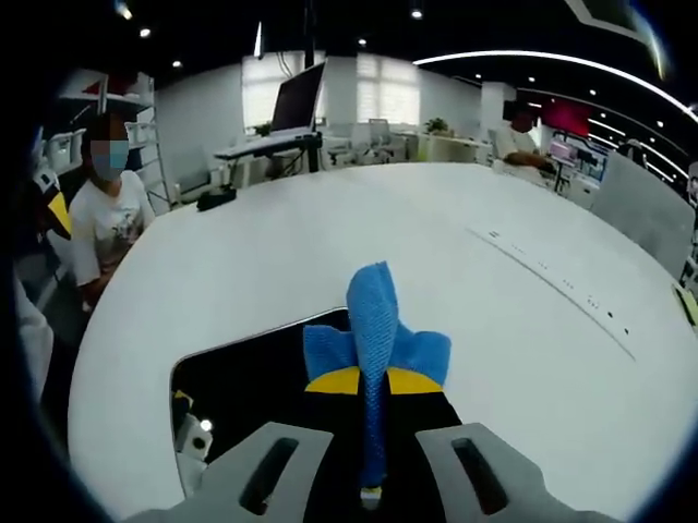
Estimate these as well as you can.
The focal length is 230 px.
What's the camera depth reading for the surface at (200, 423)?
The distance from the camera to the surface at (200, 423) is 0.088 m.
Is it the surface at (169, 300) or the surface at (233, 167) that's farther from the camera?
Depth comparison of the surface at (169, 300) and the surface at (233, 167): the farther is the surface at (233, 167).
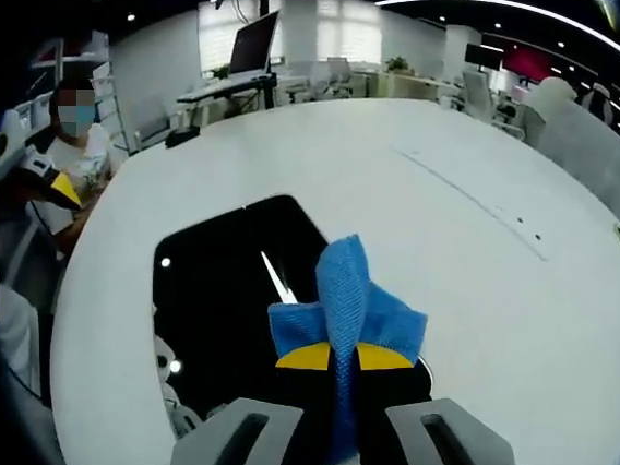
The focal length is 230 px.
What's the camera depth reading for the surface at (263, 191)?
The distance from the camera to the surface at (263, 191) is 0.266 m.
Is it the surface at (383, 170) or the surface at (397, 51) that's farther from the camera?
Depth comparison of the surface at (383, 170) and the surface at (397, 51): the farther is the surface at (397, 51).
